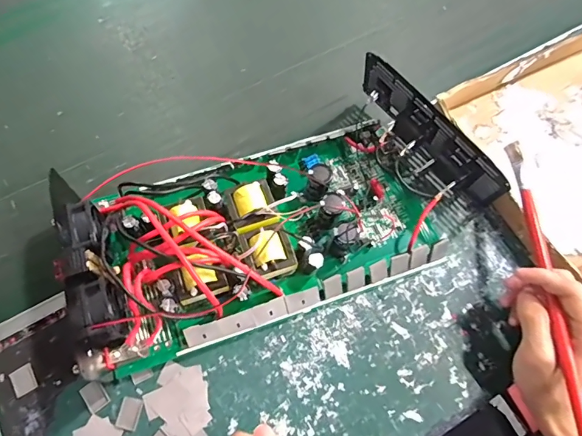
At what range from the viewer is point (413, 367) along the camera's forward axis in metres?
0.380

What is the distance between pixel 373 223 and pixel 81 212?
0.283 metres

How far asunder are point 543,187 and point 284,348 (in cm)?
33.4

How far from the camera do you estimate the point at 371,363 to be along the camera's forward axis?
1.242 feet

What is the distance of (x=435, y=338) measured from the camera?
0.390 m

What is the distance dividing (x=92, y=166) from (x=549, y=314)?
474mm

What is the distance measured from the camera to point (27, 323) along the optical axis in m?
0.379

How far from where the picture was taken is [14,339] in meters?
0.373

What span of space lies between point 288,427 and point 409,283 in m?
0.177

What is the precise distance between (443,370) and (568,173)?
26.9cm

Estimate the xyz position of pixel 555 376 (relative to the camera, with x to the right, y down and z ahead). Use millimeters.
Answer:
(207, 124, 328)

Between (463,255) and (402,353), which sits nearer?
(402,353)

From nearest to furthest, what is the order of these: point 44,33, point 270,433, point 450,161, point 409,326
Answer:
point 270,433
point 409,326
point 450,161
point 44,33

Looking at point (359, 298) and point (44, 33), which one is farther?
point (44, 33)

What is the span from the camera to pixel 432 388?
37.3 cm

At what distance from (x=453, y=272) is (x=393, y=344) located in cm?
9.8

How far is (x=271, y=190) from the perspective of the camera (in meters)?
0.412

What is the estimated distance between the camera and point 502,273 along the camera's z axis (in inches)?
16.51

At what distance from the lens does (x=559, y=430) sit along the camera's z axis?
0.344 m

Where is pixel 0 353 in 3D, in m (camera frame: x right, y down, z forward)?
(-0.275, 0.128, 0.369)

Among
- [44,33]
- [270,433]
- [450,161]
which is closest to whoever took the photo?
[270,433]

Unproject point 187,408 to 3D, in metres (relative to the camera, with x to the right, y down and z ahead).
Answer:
(-0.092, 0.169, 0.353)

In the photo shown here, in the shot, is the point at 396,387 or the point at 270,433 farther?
the point at 396,387
